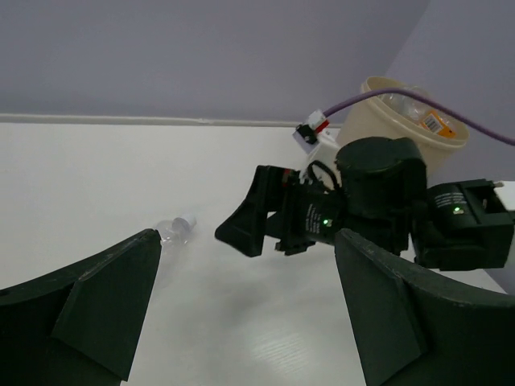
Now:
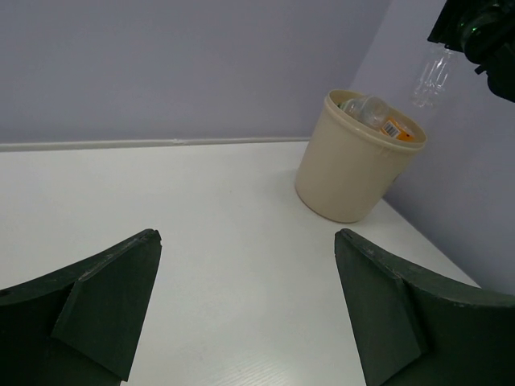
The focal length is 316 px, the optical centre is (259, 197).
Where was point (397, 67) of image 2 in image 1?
[443, 54]
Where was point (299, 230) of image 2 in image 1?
hidden
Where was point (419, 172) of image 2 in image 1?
[454, 170]
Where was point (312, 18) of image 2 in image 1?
out of view
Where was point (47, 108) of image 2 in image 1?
[74, 79]
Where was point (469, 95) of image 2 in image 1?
out of view
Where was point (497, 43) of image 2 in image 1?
out of view
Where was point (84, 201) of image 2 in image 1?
[107, 177]
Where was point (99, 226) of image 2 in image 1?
[121, 204]
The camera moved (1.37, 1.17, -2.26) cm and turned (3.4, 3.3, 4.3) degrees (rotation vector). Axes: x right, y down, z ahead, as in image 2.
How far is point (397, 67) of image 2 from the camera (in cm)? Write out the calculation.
Match in image 1: (443, 54)
Lens distortion: small
Without the rotation = (443, 54) rotated by (-3.4, -3.3, -4.3) degrees = (405, 68)
Parallax in x = 405 - 397 = 8 px, too small to triangulate
Depth ≈ 88.1 cm
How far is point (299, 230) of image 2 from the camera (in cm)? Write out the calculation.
Match in image 1: hidden, so can't triangulate
Depth ≈ 68.7 cm
